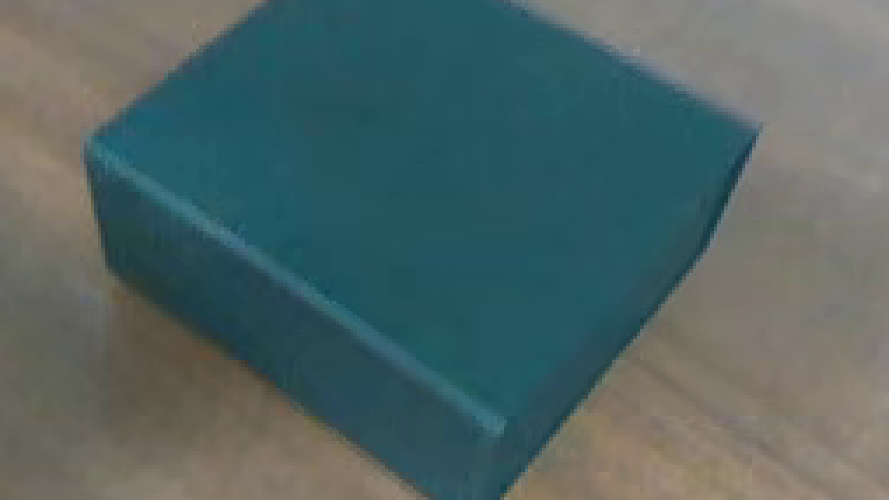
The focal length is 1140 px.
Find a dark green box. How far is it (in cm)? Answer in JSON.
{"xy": [418, 187], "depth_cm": 43.6}
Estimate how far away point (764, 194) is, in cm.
54.5
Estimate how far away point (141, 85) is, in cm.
58.8
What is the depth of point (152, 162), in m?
0.444
